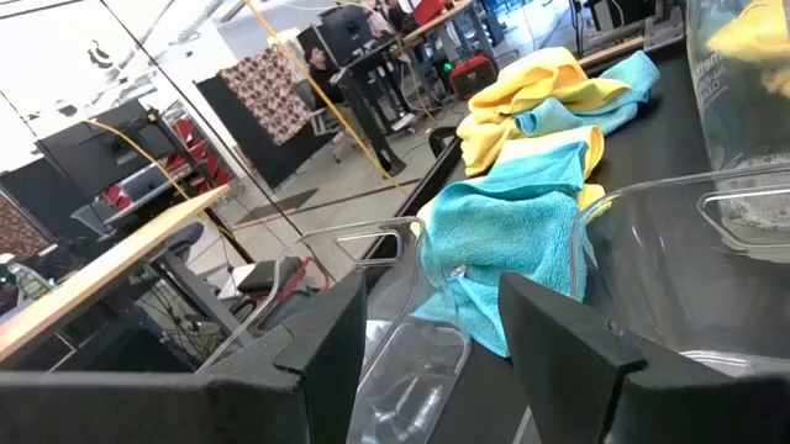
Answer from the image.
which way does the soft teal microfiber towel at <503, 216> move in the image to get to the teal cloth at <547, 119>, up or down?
up
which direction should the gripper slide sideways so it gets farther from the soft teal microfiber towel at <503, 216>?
left
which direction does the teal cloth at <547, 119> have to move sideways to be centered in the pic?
left
